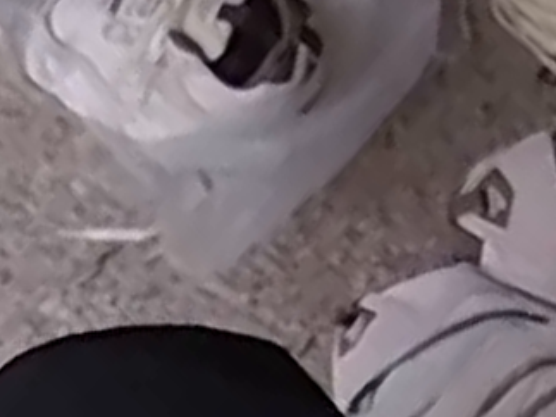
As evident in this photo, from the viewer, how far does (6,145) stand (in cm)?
105.8

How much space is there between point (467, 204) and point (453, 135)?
0.493 feet

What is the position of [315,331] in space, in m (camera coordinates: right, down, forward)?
(0.026, 0.086, 0.977)

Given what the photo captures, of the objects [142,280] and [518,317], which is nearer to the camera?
[518,317]

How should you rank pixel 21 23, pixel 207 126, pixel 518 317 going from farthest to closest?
pixel 21 23, pixel 207 126, pixel 518 317

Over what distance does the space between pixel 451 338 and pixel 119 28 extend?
1.151 feet

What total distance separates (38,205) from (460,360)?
359mm

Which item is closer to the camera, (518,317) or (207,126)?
(518,317)

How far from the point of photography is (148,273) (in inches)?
39.24

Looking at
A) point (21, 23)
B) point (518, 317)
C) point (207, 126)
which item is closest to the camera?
point (518, 317)

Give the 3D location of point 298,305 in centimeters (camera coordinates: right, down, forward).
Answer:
(1.4, 6.8, 97.9)

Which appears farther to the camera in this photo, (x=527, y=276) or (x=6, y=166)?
(x=6, y=166)

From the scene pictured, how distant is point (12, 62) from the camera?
1.098 meters

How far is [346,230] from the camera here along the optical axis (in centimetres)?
102.3

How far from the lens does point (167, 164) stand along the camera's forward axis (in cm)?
99.6

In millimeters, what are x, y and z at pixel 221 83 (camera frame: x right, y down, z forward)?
(-40, -89, 984)

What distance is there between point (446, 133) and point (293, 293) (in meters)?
0.188

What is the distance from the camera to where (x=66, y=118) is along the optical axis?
42.18 inches

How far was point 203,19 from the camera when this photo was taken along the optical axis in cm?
99.3

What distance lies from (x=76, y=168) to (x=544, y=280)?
36.2 centimetres

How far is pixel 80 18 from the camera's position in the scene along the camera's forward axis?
1075 millimetres

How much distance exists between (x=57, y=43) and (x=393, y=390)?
0.417 meters

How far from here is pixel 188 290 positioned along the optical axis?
0.990 metres
